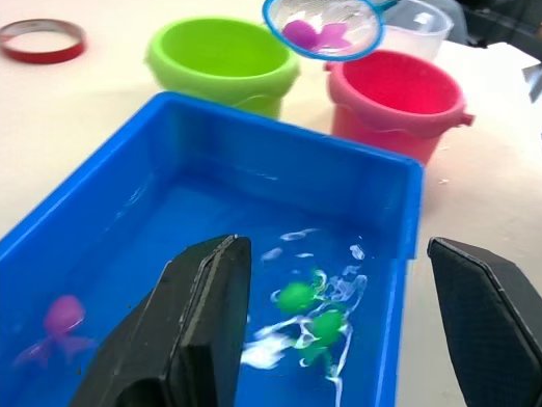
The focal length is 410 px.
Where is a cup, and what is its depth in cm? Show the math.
Position in the image: (258, 80)
Endpoints: (152, 40), (295, 79)
Size in the image = sqrt((295 - 152)**2 + (79 - 40)**2) = 148 px
True size ~ 11.0 cm
Distance from the camera = focal length * true size / size in the image = 410 * 11.0 / 148 = 30.5 cm
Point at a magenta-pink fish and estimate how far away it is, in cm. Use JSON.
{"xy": [65, 314], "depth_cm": 20.3}
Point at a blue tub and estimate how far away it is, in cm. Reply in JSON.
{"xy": [195, 170], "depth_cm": 30.3}
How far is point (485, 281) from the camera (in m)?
0.071
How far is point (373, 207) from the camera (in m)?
0.285
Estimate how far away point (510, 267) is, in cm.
7.4
